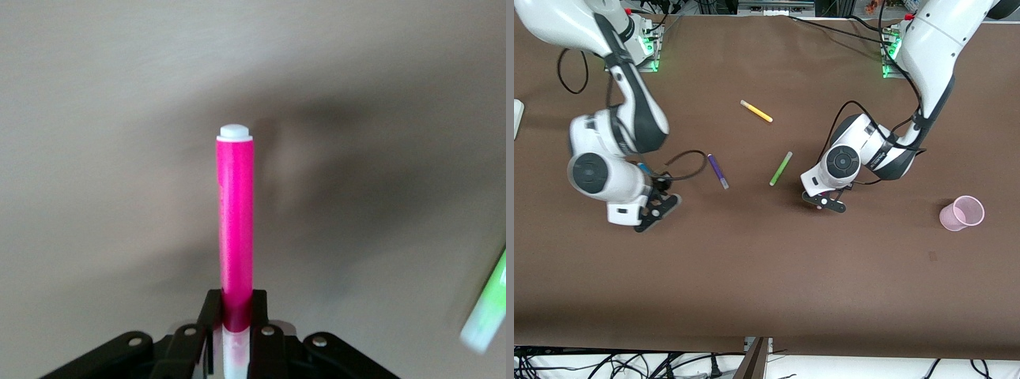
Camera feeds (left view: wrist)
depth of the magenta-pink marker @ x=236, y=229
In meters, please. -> 0.128 meters
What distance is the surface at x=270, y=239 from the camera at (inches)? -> 7.0 inches
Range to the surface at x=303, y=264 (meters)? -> 0.183 meters
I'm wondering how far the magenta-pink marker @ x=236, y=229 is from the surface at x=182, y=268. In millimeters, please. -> 72 millimeters
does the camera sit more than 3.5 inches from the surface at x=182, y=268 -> yep
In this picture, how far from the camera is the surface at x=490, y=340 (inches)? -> 8.3 inches
